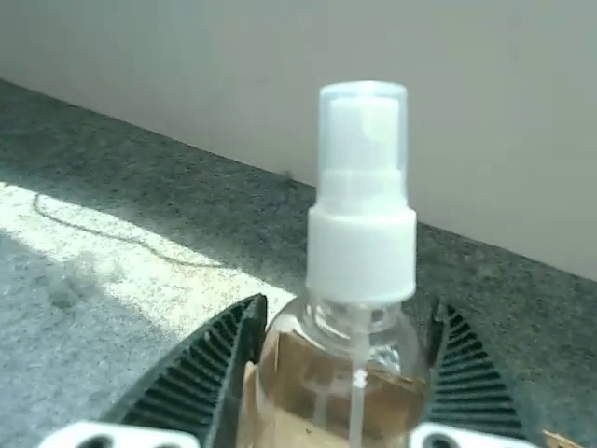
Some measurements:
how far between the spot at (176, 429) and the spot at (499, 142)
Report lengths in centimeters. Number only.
24.0

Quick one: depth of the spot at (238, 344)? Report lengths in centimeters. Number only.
9.8

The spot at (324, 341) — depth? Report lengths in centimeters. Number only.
9.6

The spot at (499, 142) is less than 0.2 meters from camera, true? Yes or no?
No

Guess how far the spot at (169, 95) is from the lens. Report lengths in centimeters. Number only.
35.5

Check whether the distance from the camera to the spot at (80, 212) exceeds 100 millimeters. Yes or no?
Yes

